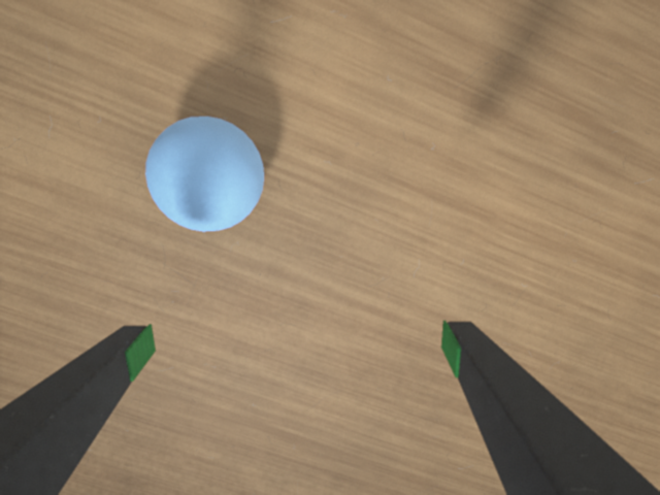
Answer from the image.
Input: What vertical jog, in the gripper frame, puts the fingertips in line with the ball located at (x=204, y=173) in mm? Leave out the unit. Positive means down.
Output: -39
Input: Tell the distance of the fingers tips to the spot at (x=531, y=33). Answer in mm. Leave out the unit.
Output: 138
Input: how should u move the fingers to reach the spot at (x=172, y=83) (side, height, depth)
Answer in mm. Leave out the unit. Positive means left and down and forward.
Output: (+51, -68, +69)
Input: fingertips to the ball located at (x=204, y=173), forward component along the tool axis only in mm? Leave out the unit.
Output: 30
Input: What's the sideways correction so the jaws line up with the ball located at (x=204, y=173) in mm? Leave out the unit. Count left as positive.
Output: +30
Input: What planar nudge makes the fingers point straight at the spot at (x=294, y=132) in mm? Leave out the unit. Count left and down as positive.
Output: (+5, -50)
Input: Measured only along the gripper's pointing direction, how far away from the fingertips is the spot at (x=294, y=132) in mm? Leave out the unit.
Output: 69
